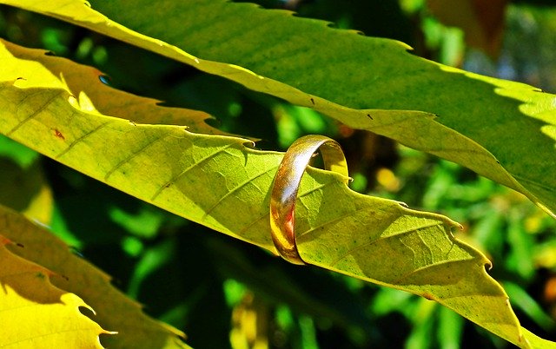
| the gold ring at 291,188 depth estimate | 0.180 m |
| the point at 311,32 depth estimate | 0.231 m |
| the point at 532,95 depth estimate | 0.215 m |
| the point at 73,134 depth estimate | 0.190 m |
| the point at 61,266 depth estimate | 0.220 m |
